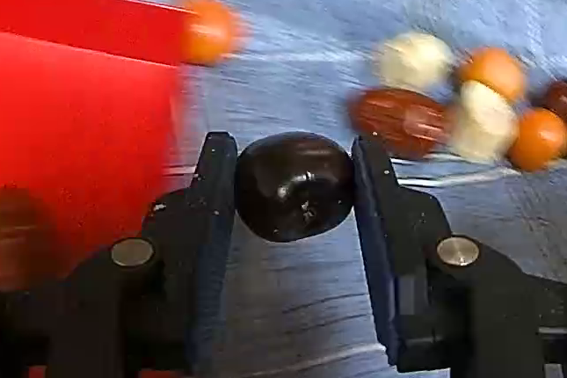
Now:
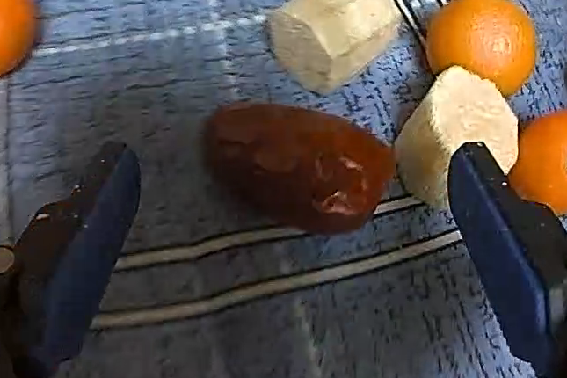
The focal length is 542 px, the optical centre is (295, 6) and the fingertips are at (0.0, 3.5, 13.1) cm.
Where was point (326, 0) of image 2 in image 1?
[408, 40]
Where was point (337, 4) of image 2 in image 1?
[414, 43]
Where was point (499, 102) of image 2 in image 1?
[504, 104]
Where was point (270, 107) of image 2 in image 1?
[393, 89]
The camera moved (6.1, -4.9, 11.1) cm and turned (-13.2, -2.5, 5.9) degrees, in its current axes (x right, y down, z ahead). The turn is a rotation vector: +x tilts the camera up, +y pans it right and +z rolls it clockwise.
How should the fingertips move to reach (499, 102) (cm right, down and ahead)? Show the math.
Match in image 1: (504, 104)
Lens distortion: large, but it has little effect on this depth
Without the rotation = (504, 104) rotated by (13.2, 2.5, -5.9) degrees = (532, -44)
Disparity in y = -44 − 102 = -146 px
Pixels from centre = -44 − 6 = -50 px
Depth = (focal length × move down − pixels from centre × move ahead) / disparity = (542 × (-4.9) − (-50) × 11.1) / (-146) = (-2655.8 − (-555)) / (-146) = -2100.8 / (-146) = 14.4 cm
Right of the camera ≈ 5.8 cm
Down from the camera ≈ 2.7 cm
Offset = (right, down, depth) − fingertips = (5.8, 2.7, 14.4) − (0.0, 3.5, 13.1) = (5.8, -0.8, 1.3) cm
Is that point where the fingertips would close? no
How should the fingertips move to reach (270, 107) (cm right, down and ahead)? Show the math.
Match in image 1: (393, 89)
Lens distortion: small
Without the rotation = (393, 89) rotated by (13.2, 2.5, -5.9) degrees = (419, -48)
Disparity in y = -48 − 107 = -155 px
Pixels from centre = -48 − 6 = -54 px
Depth = (focal length × move down − pixels from centre × move ahead) / disparity = (542 × (-4.9) − (-54) × 11.1) / (-155) = (-2655.8 − (-599.4)) / (-155) = -2056.4 / (-155) = 13.3 cm
Right of the camera = (x − centre x) × depth / focal length = (270 − 295) × 13.3 / 542 = -0.6 cm
Down from the camera = (y − centre y) × depth / focal length = (107 − 6) × 13.3 / 542 = 2.5 cm
Offset = (right, down, depth) − fingertips = (-0.6, 2.5, 13.3) − (0.0, 3.5, 13.1) = (-0.6, -1.0, 0.2) cm
Is that point where the fingertips would close? maybe
